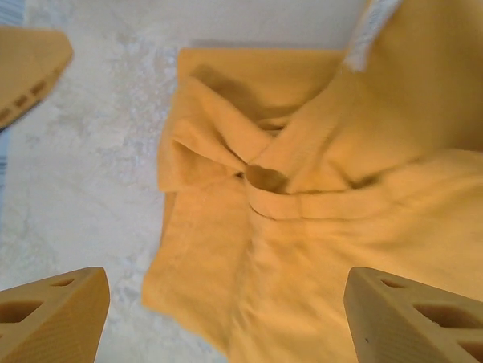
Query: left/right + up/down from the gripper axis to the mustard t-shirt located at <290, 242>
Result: right by 1.6 in / down by 2.4 in
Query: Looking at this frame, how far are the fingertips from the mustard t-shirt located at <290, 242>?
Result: 4.6 in
